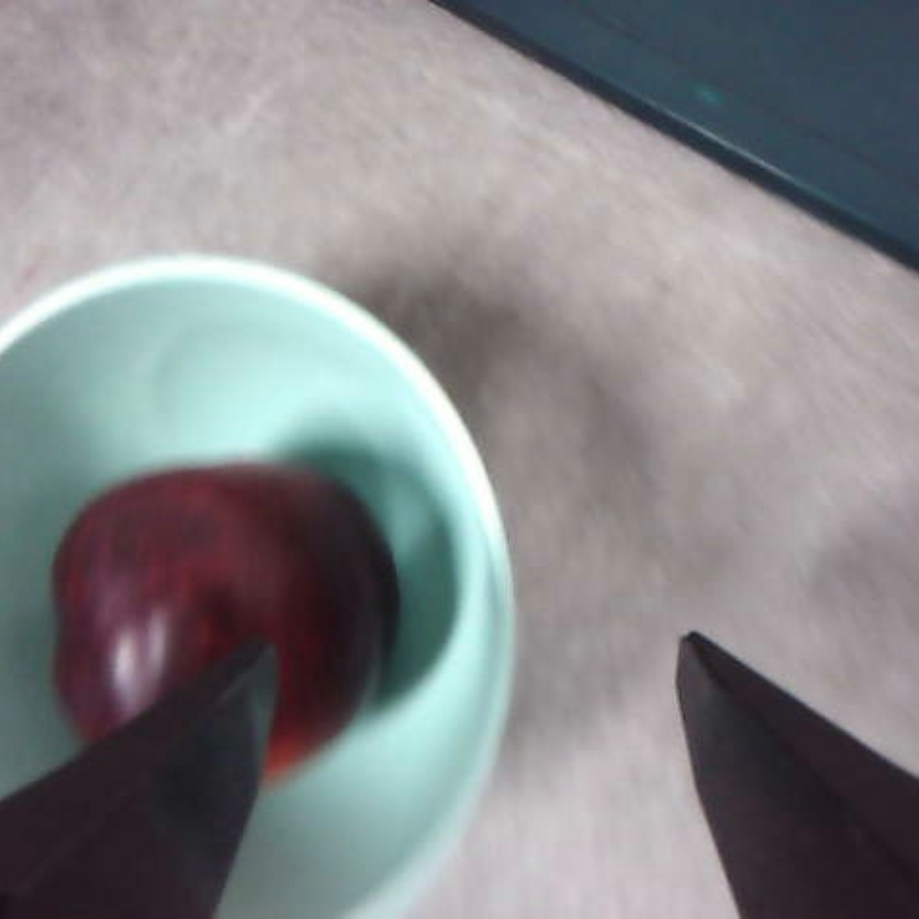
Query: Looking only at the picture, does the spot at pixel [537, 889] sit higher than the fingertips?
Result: no
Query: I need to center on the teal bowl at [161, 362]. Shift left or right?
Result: left
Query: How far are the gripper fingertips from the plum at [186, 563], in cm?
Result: 5.4
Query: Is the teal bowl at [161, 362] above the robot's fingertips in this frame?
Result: yes
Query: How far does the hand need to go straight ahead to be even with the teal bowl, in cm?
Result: 7.2
